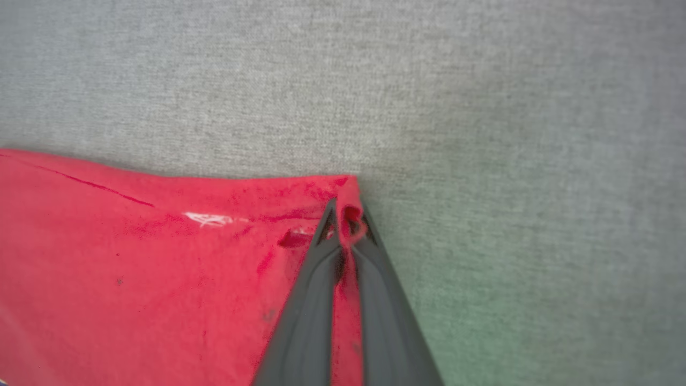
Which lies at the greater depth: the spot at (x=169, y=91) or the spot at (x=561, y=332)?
spot at (x=169, y=91)
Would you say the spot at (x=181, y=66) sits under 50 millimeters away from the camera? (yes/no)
no
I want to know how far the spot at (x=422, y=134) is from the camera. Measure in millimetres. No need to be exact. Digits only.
92
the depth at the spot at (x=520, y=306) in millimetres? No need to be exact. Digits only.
87
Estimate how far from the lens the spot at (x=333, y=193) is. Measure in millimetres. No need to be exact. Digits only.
95
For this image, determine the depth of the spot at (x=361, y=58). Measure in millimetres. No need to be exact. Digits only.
96
